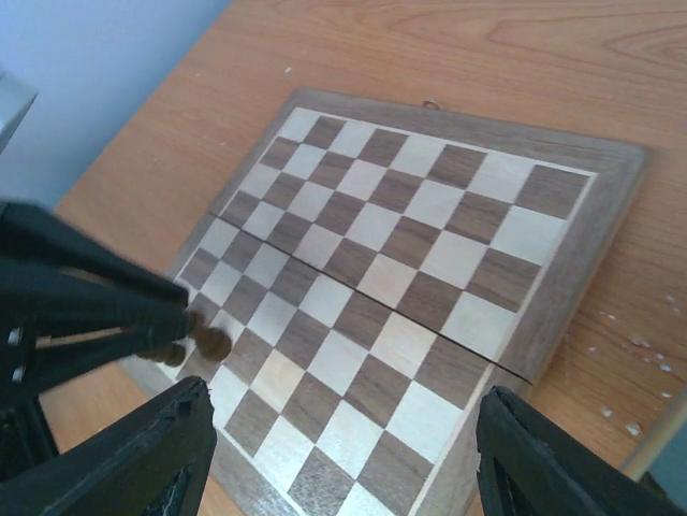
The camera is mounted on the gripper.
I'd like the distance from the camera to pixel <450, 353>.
~22.4 centimeters.

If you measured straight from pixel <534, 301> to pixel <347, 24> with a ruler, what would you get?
~36.5 centimeters.

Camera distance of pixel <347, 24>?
~44.3 centimeters.

